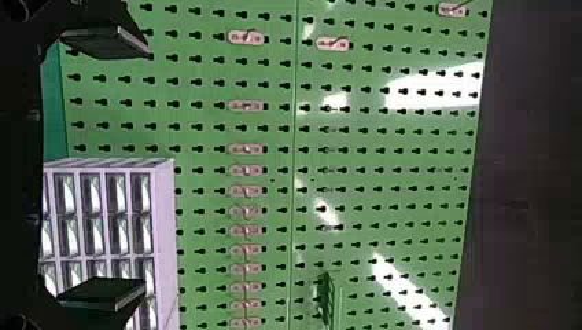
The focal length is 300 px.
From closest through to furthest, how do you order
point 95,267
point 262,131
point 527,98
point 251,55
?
point 95,267, point 251,55, point 262,131, point 527,98

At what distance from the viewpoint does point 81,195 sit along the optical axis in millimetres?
512

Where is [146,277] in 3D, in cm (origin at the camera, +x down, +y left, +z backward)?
(20.3, 26.6, -54.5)

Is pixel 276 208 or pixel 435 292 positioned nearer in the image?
pixel 276 208

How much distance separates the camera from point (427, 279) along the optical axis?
32.69 inches

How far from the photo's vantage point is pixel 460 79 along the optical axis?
75.2 cm

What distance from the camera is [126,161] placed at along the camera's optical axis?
60.5cm

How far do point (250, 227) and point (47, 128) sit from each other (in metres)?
0.464

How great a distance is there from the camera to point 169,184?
24.96 inches

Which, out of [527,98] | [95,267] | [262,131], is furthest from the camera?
[527,98]

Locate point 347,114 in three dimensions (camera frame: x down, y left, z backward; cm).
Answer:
(-12.7, -14.1, -72.0)

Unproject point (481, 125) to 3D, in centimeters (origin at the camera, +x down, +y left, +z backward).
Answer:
(-12.0, -55.6, -85.4)

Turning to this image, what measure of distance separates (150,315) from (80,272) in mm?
149

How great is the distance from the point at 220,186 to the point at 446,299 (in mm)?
720

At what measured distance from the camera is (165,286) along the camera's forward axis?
60.4cm

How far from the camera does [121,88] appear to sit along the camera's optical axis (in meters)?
0.633

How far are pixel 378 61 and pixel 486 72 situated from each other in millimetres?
359

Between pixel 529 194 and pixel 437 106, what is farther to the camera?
pixel 529 194

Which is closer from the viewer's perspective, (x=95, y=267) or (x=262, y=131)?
(x=95, y=267)

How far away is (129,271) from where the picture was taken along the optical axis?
545mm

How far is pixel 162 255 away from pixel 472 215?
874mm

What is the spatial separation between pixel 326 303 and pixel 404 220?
0.299 metres

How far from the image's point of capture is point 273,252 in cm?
74.6
